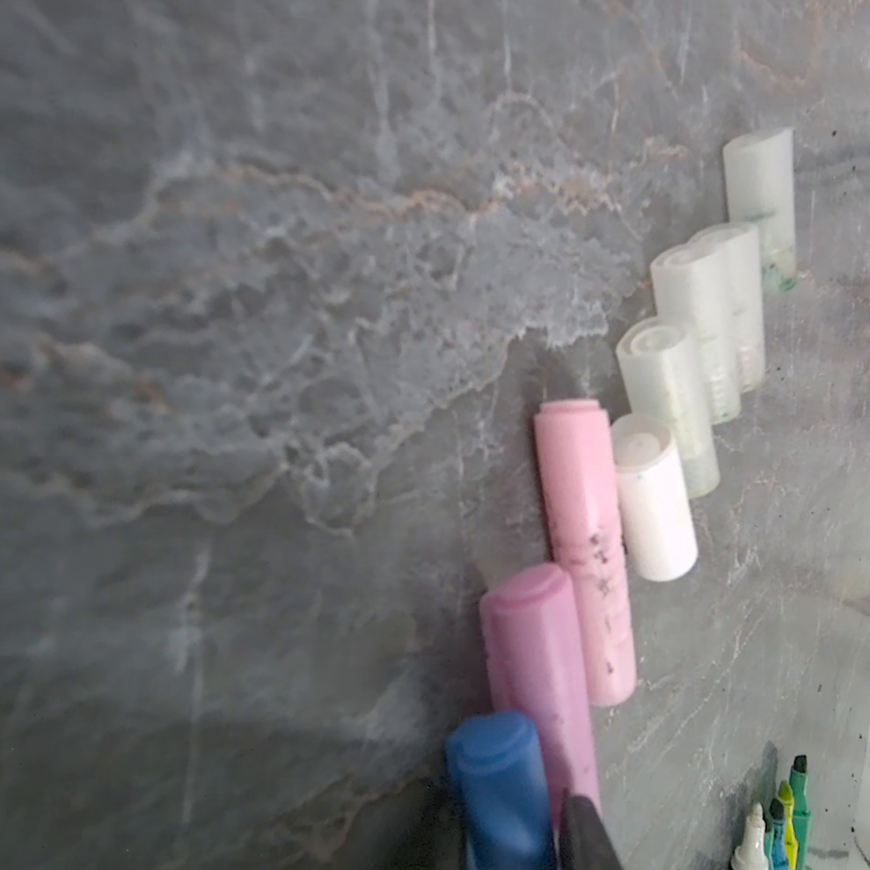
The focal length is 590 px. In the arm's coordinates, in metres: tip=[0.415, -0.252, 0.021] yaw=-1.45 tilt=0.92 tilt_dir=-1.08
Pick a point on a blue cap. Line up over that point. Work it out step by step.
Blue cap: at (496, 767)
Going straight down, the gripper lands at: (504, 824)
Gap right in the image ~ -0.005 m
Gap up in the image ~ 0.014 m
Image right, in the arm's axes = (cos(yaw), sin(yaw)) = (cos(-1.45), sin(-1.45)) = (0.121, -0.993)
Image up, in the arm's axes = (-sin(yaw), cos(yaw)) = (0.993, 0.121)
Move = gap right * image right + gap up * image up = -0.005 * (0.121, -0.993) + 0.014 * (0.993, 0.121) = (0.013, 0.007) m
Goal = tip + move = (0.415, -0.252) + (0.013, 0.007) = (0.428, -0.245) m
Length of the move = sqrt(0.013**2 + 0.007**2) = 0.015 m
Lined up to begin with (within 0.02 m)? 0.015 < 0.02, so yes
